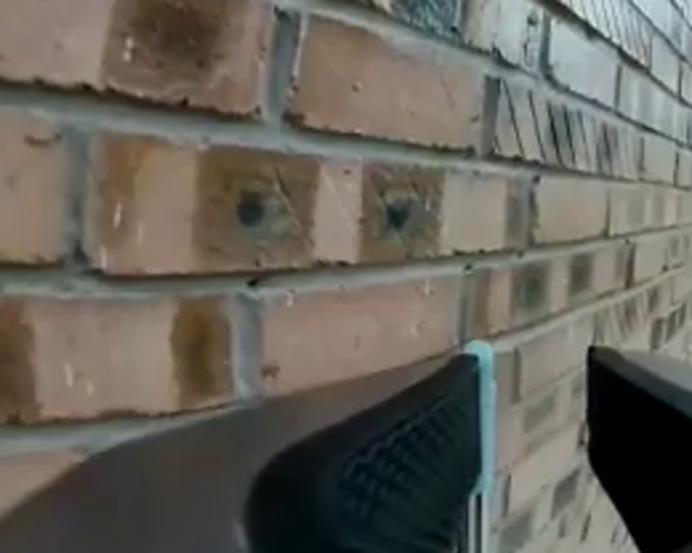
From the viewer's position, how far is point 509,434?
30.5 cm

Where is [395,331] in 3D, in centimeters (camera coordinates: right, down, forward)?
(2.5, 2.9, 22.4)

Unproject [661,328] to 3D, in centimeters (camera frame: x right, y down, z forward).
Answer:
(41.8, 10.2, 45.6)

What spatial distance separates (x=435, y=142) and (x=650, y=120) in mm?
313

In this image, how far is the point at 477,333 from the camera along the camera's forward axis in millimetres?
257

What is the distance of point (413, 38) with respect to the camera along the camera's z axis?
0.583 ft

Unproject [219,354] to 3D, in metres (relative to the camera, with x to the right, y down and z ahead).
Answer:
(-0.053, 0.033, 0.184)

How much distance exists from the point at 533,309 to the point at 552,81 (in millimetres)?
172

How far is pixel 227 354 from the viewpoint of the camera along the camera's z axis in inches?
7.31

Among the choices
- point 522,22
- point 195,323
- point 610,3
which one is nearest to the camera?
point 195,323

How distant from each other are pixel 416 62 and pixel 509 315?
18.0 cm

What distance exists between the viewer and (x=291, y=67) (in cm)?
16.0

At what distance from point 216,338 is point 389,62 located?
143 mm

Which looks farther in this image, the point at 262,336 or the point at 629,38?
the point at 629,38

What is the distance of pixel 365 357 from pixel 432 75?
15.0 cm

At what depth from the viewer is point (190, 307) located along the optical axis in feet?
0.57

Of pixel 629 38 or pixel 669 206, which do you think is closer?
pixel 629 38

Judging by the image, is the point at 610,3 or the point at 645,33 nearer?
the point at 610,3

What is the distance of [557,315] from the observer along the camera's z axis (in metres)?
0.30

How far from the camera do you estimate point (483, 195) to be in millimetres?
228

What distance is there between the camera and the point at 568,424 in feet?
1.16

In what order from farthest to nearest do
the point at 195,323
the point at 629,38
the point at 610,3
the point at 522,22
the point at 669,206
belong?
the point at 669,206
the point at 629,38
the point at 610,3
the point at 522,22
the point at 195,323

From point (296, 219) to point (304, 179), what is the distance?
0.02 meters
